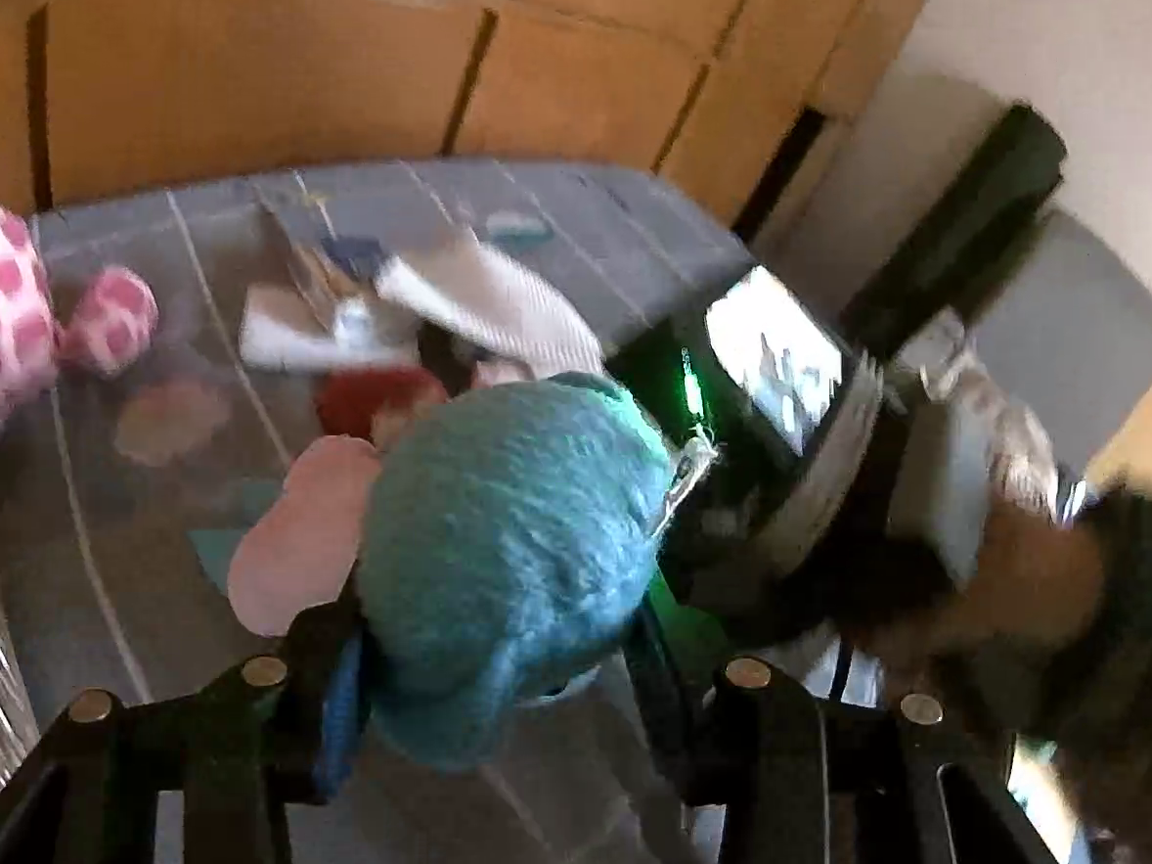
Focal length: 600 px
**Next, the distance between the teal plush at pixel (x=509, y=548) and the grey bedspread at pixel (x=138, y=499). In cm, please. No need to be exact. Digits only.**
21

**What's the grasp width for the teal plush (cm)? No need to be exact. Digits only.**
5

